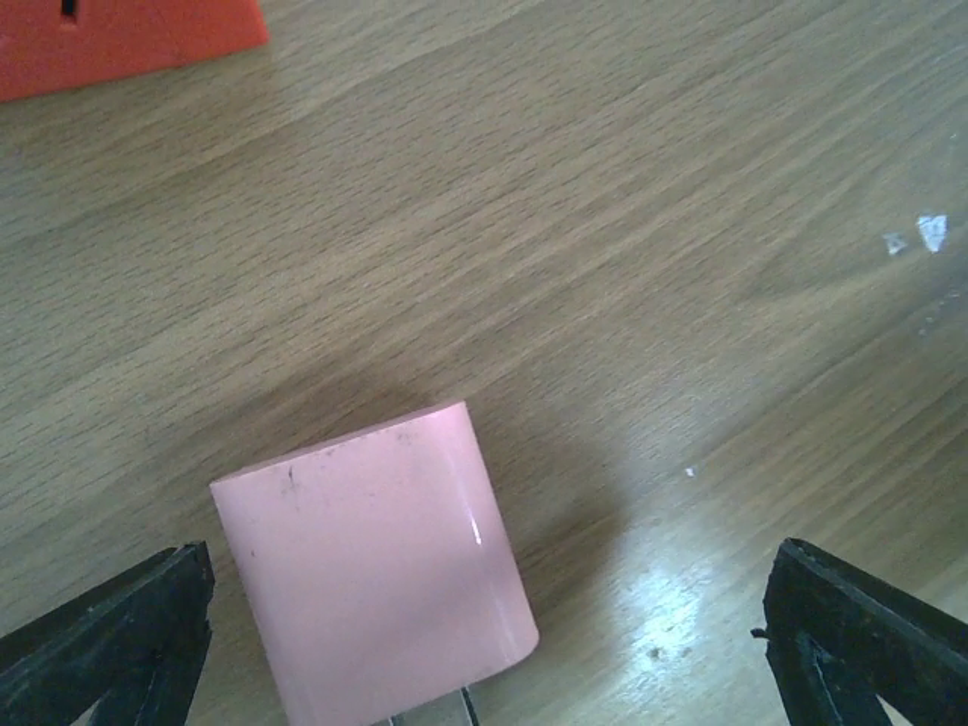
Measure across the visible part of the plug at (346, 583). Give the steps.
Real size ≈ 3.9 cm
Edges: (254, 614), (504, 531)
Apparent size = sqrt((504 - 254)^2 + (614 - 531)^2) = 263 px
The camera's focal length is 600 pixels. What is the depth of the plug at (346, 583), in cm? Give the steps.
Depth = focal length * real size / apparent size = 600 * 3.9 / 263 = 8.9 cm
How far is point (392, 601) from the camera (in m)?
0.088
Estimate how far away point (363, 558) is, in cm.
8.8
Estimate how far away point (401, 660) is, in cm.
8.8
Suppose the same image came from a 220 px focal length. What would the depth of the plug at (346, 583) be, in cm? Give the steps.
Depth = focal length * real size / apparent size = 220 * 3.9 / 263 = 3.3 cm
